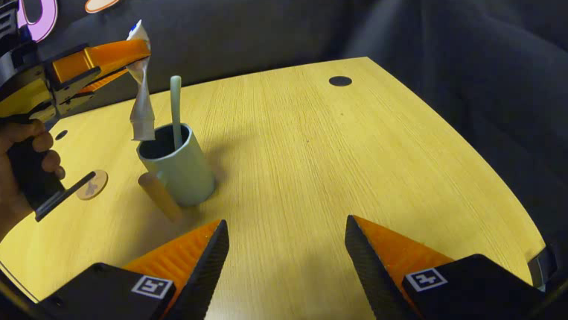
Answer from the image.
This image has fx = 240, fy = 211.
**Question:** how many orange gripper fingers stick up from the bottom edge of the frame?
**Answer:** Two

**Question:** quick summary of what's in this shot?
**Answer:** A hand-held gripper with orange fingers holds a crumpled white item near a grey-green cup on a light wooden table, with another pair of orange fingers in the foreground.

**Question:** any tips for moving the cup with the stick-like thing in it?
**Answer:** Grip it gently around the body and keep it upright so it doesn't tip.

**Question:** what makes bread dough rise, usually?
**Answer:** Yeast

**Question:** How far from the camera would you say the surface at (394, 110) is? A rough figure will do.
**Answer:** 0.40 meters.

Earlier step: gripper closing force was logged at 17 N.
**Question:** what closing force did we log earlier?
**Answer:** The logged closing force was 17 N.

